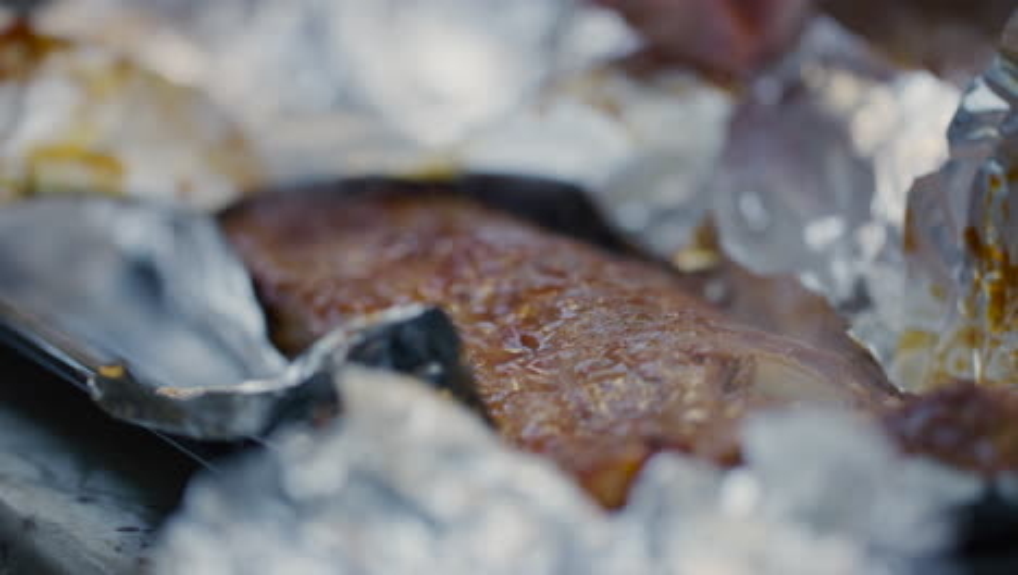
depth reading for the barbecue rib seen at x=536, y=325: 353 mm
